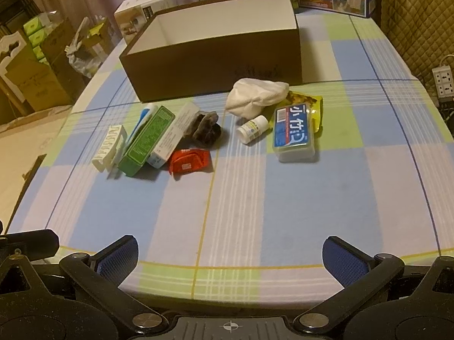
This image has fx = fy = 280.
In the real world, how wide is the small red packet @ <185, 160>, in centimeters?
3.4 cm
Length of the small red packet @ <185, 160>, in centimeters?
6.1 cm
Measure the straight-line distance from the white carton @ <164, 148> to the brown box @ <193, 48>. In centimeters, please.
19.3 cm
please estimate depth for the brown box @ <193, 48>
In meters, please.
0.473 m
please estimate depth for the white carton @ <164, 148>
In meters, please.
0.423 m
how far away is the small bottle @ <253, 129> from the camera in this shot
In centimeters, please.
42.9 cm
